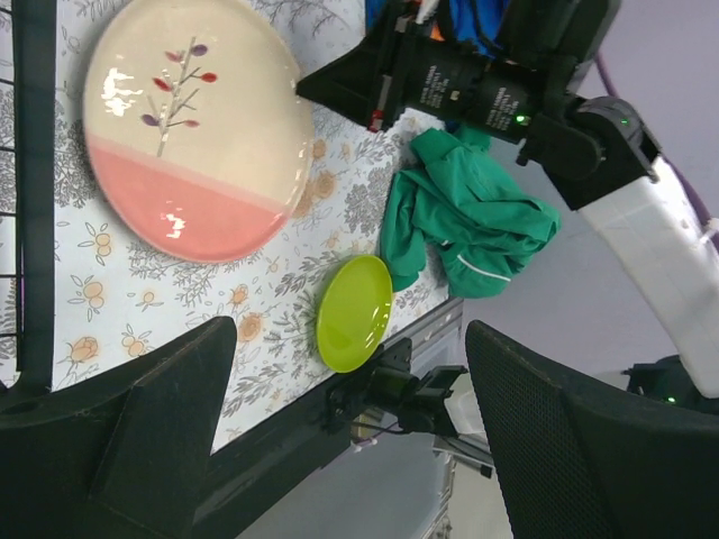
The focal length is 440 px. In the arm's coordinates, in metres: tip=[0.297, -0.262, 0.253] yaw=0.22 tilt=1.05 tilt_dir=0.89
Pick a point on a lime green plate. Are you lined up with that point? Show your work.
Lime green plate: pixel (353, 319)
Where the gripper would land, going straight down: (51, 234)
Offset right in the image ≈ 0.312 m
Offset up in the image ≈ -0.162 m
Image right, in the arm's axes = (cos(yaw), sin(yaw)) = (cos(0.22), sin(0.22)) = (0.976, 0.218)
Image up, in the arm's axes = (-sin(yaw), cos(yaw)) = (-0.218, 0.976)
Move = offset right × image right + offset up × image up = 0.312 × (0.976, 0.218) + (-0.162) × (-0.218, 0.976) = (0.340, -0.090) m
Target = tip + move = (0.297, -0.262) + (0.340, -0.090) = (0.637, -0.352) m
Distance to move = √(0.340² + (-0.090)²) = 0.352 m
Lined up (within 0.02 m)? 0.352 ≥ 0.02, so no
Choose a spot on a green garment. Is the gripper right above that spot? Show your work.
Green garment: pixel (461, 204)
Where the gripper would land, going straight down: (51, 234)
Offset right in the image ≈ 0.426 m
Offset up in the image ≈ -0.021 m (measured in the arm's xy plane; from this camera angle, the point appears above the landing spot)
Image right, in the arm's axes = (cos(yaw), sin(yaw)) = (cos(0.22), sin(0.22)) = (0.976, 0.218)
Image up, in the arm's axes = (-sin(yaw), cos(yaw)) = (-0.218, 0.976)
Move = offset right × image right + offset up × image up = 0.426 × (0.976, 0.218) + (-0.021) × (-0.218, 0.976) = (0.420, 0.072) m
Target = tip + move = (0.297, -0.262) + (0.420, 0.072) = (0.717, -0.190) m
Distance to move = √(0.420² + 0.072²) = 0.426 m
Lined up (within 0.02 m)? 0.426 ≥ 0.02, so no
